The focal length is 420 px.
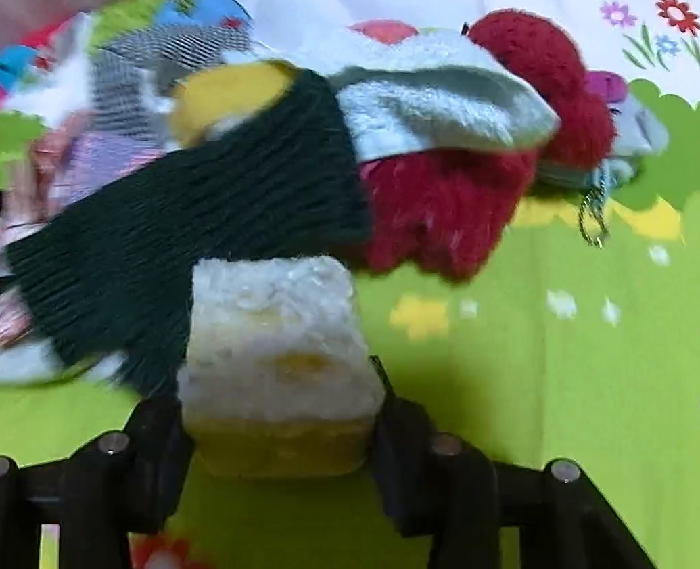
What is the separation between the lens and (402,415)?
0.095m

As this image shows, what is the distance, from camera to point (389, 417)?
0.094m

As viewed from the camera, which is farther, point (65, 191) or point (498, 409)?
point (65, 191)

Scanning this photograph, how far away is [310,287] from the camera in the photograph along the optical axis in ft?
0.373

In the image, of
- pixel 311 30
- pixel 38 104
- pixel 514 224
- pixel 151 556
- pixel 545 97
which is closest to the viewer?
pixel 151 556

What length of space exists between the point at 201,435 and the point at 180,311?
6.0 cm

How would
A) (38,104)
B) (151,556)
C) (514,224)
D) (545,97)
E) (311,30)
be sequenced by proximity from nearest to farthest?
1. (151,556)
2. (545,97)
3. (514,224)
4. (311,30)
5. (38,104)

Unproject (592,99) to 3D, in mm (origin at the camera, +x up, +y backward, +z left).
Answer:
(66, -127, -95)

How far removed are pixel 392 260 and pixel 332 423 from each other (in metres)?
0.074

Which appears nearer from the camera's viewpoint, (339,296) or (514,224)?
(339,296)

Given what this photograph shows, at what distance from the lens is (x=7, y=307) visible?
0.419 feet

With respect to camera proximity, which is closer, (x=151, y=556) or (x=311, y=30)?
(x=151, y=556)

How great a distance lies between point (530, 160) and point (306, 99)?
3.13 inches

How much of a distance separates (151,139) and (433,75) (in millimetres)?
155

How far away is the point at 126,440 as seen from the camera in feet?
0.244

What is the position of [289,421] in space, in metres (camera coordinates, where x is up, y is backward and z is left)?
(-0.031, -0.090, 0.013)

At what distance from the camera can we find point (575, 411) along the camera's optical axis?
0.116 meters

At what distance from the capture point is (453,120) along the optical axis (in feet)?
0.369

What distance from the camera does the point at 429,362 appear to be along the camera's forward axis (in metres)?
0.135

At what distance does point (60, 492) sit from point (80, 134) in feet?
0.701

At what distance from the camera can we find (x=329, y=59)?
13.0 centimetres

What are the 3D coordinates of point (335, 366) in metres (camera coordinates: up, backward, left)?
(-0.020, -0.099, 0.003)

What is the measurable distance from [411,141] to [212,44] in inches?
6.52
